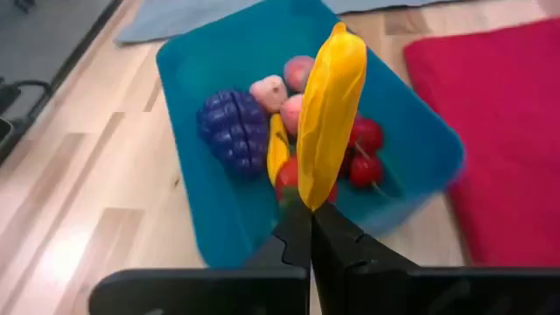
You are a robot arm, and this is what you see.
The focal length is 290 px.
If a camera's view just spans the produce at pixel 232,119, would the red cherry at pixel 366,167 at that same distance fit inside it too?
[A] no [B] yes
[B]
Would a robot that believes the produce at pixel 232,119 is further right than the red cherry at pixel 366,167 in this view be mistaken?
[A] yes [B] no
[A]
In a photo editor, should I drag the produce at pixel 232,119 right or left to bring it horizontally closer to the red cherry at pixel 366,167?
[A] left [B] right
[B]
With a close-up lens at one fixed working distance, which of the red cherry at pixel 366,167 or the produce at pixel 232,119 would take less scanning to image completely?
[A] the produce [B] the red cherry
[B]
